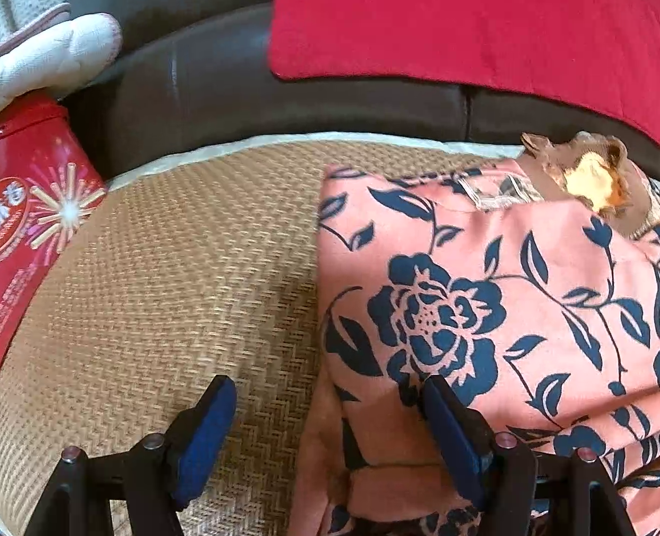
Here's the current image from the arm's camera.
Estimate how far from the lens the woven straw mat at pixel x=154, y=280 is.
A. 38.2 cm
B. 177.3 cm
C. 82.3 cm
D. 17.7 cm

D. 17.7 cm

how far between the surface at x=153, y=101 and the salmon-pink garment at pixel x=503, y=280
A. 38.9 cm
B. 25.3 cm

A. 38.9 cm

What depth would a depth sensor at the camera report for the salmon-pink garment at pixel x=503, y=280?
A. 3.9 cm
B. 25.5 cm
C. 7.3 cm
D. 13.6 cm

D. 13.6 cm

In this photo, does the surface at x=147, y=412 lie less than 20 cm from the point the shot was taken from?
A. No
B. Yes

B. Yes

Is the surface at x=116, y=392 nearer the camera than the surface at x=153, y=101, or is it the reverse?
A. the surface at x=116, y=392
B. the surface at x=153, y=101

A. the surface at x=116, y=392

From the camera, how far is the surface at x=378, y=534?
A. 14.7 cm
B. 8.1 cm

B. 8.1 cm

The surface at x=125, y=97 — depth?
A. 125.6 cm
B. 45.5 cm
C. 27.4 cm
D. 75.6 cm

C. 27.4 cm

